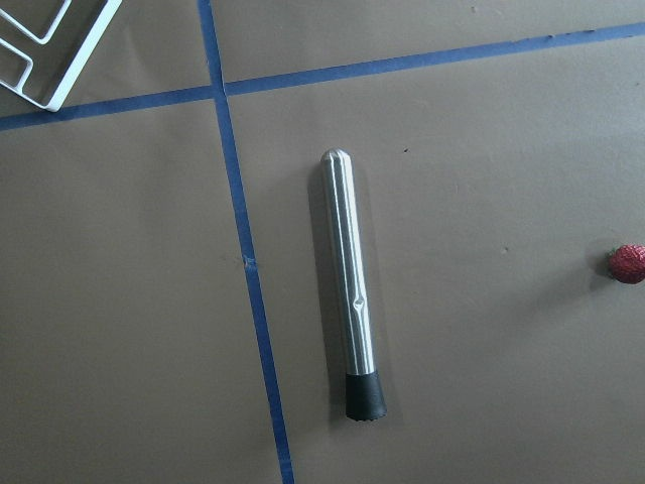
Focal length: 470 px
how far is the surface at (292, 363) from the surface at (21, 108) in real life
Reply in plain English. In the real scene, the surface at (21, 108) and the surface at (292, 363) are separated by 28.1 cm, point to point.
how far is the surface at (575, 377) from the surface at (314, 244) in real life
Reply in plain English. In the real scene, the surface at (314, 244) and the surface at (575, 377) are separated by 24.6 cm, point to point.
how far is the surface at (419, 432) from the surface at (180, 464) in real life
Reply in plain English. In the real scene, the surface at (180, 464) and the surface at (419, 432) are separated by 19.4 cm, point to point.
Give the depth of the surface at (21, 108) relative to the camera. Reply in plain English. The camera is separated from the surface at (21, 108) by 34.6 cm.
